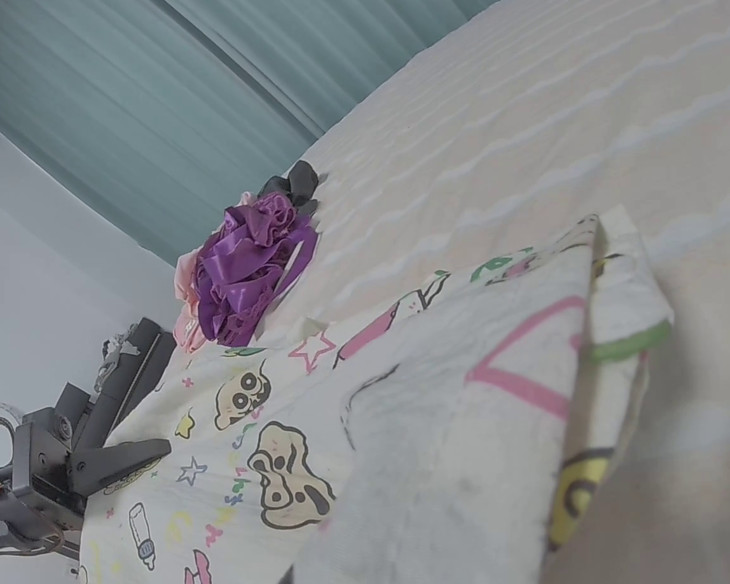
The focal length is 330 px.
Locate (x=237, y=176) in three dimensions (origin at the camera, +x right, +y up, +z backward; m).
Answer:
(-0.719, 0.647, -1.749)

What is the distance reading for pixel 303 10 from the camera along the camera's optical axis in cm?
111.2

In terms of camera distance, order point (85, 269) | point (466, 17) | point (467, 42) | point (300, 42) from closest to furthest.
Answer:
point (467, 42)
point (466, 17)
point (300, 42)
point (85, 269)

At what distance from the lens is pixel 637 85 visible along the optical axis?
16.0 cm

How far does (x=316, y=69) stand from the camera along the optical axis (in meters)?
1.29

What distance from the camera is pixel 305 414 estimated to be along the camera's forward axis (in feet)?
0.41

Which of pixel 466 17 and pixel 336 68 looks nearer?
pixel 466 17

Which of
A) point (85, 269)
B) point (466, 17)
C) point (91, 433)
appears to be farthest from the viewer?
point (85, 269)

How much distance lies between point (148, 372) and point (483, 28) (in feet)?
7.88

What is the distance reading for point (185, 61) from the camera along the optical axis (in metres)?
1.28

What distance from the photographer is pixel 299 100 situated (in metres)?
1.40

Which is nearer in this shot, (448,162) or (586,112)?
(586,112)

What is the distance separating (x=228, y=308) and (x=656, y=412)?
449 mm

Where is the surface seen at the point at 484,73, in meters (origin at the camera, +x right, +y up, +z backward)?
(0.157, 0.297, -0.381)

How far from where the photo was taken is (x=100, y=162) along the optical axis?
1703 mm

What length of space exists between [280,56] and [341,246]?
138.7 centimetres

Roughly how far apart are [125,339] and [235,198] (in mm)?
1251

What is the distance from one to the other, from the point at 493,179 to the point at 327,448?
20.3 cm

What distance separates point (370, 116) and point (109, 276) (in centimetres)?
210.3

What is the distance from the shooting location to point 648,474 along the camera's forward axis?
2.60 inches

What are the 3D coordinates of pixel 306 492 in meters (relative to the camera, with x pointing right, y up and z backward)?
(-0.024, -0.079, -0.116)

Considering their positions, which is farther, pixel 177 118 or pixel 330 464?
pixel 177 118

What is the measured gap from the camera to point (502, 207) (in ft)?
0.63
